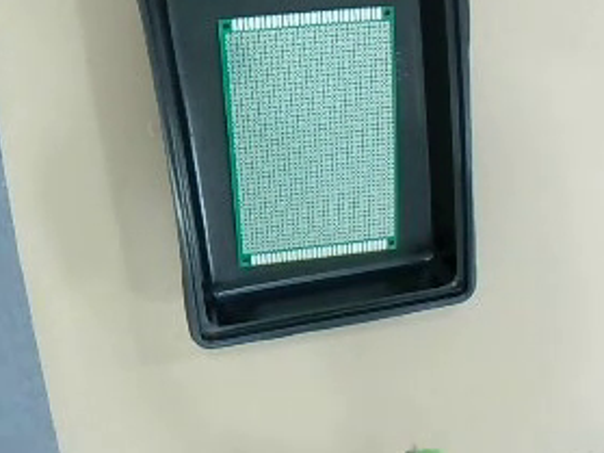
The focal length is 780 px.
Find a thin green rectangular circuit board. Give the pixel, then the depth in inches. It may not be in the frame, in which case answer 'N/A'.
(x=312, y=137), 14.0 inches

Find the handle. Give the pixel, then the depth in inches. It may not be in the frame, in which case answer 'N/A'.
N/A

